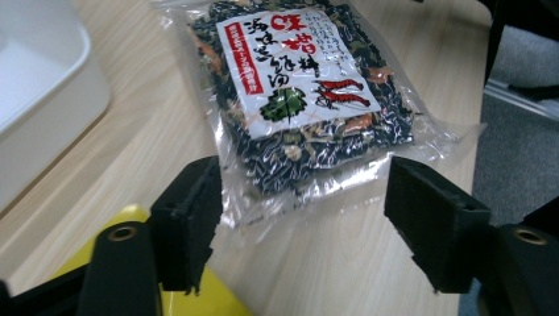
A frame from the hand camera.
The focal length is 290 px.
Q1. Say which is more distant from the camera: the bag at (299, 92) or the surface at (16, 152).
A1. The bag at (299, 92)

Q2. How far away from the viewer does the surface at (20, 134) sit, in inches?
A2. 5.8 inches

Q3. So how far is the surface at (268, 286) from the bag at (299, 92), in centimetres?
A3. 13.0 centimetres

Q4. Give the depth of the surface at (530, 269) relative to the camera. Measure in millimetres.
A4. 54 millimetres

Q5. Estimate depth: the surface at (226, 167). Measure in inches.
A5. 7.6 inches

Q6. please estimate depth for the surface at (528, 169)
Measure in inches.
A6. 37.8 inches

